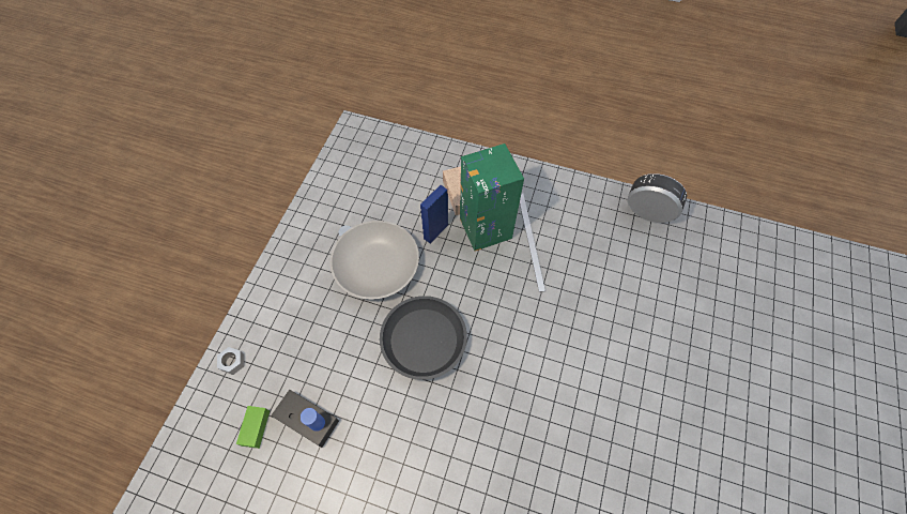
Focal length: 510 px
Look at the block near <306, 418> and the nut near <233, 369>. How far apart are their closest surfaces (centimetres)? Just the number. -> 8
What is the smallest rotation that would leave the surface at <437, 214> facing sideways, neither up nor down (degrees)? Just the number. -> 0
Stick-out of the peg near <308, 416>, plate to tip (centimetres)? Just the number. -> 5
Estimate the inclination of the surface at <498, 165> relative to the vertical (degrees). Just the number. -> 90
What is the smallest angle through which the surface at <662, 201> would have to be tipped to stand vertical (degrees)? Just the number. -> 0
